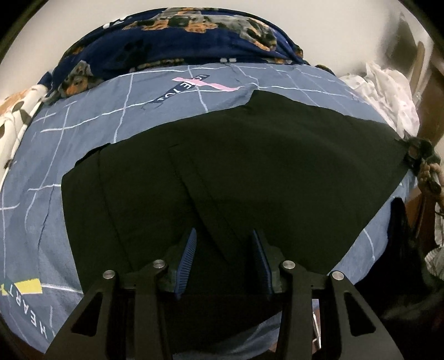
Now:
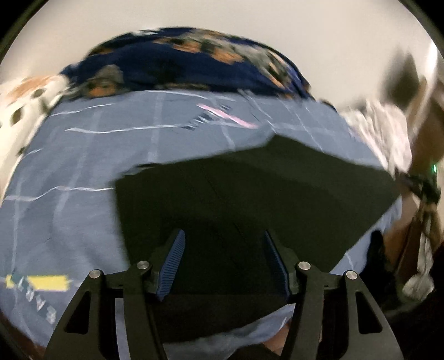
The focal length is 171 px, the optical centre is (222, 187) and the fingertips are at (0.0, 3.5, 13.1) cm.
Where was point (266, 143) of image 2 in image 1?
[248, 102]
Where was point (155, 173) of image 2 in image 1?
[105, 155]
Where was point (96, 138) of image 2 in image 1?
[66, 133]
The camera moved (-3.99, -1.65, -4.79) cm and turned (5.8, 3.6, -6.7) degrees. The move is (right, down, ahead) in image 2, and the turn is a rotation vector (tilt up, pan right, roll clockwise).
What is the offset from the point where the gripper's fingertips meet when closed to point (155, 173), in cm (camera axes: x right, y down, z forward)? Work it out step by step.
In image 1: (105, 155)
Lens distortion: too large to triangulate
Estimated depth ~ 19.5 cm
Right of the camera ~ -8.1 cm
Down from the camera ~ -1.7 cm
Offset = (right, down, depth) - fingertips = (-8.1, -1.7, 19.5) - (0.0, 3.5, 13.1) = (-8.1, -5.2, 6.4) cm
Between the fingers? no
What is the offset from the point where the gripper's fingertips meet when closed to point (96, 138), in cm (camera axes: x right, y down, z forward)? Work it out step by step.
In image 1: (66, 133)
Lens distortion: too large to triangulate
Estimated depth ~ 22.1 cm
Right of the camera ~ -21.1 cm
Down from the camera ~ -8.2 cm
Offset = (right, down, depth) - fingertips = (-21.1, -8.2, 22.1) - (0.0, 3.5, 13.1) = (-21.1, -11.7, 9.0) cm
Between the fingers? no
